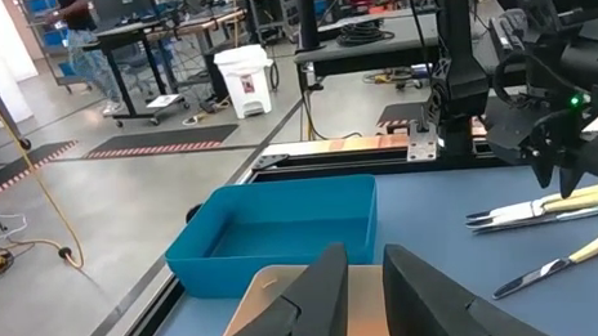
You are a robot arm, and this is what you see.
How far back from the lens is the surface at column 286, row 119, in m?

The camera is 3.75 metres from the surface at column 286, row 119.

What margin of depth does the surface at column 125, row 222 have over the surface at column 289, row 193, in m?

Something like 2.06 metres.

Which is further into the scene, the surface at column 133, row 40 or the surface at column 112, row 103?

the surface at column 112, row 103

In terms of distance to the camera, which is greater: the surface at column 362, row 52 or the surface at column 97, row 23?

the surface at column 97, row 23

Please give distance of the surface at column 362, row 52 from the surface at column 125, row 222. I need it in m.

They're about 2.17 metres apart.

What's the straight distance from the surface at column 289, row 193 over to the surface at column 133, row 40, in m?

They're about 4.05 metres apart.

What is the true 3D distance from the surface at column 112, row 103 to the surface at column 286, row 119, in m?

My estimate is 2.75 metres.

